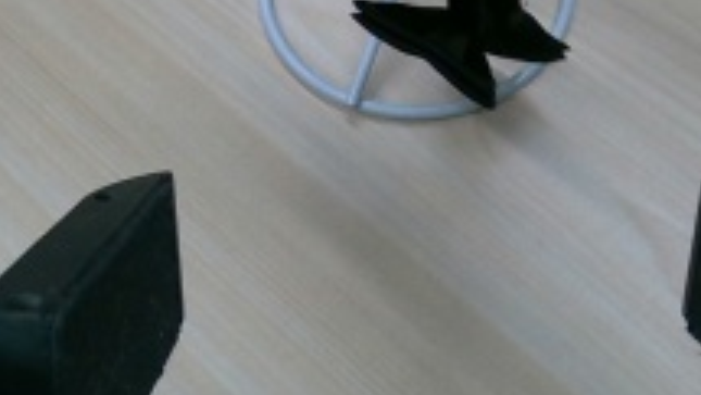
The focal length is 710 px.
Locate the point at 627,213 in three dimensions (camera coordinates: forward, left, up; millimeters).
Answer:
(268, -106, -6)

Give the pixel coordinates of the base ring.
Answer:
[311,27]

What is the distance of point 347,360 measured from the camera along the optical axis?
258 mm

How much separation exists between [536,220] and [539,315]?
3.6 centimetres

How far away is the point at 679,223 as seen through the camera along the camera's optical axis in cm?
26.5

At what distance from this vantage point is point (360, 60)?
298 mm

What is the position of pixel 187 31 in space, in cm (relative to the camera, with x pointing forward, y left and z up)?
(31.0, 7.1, 7.3)

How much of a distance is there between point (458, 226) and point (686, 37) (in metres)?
0.13

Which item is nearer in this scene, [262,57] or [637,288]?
[637,288]

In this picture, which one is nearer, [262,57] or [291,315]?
[291,315]

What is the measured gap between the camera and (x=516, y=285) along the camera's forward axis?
0.26 metres

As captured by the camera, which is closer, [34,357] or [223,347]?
[34,357]

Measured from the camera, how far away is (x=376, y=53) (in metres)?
0.29

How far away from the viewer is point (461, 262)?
26.7 centimetres

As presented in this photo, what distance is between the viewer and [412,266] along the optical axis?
0.879 ft

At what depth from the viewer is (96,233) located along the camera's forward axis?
0.262 feet

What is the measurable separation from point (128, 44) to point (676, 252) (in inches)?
9.47

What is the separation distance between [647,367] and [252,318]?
0.14m
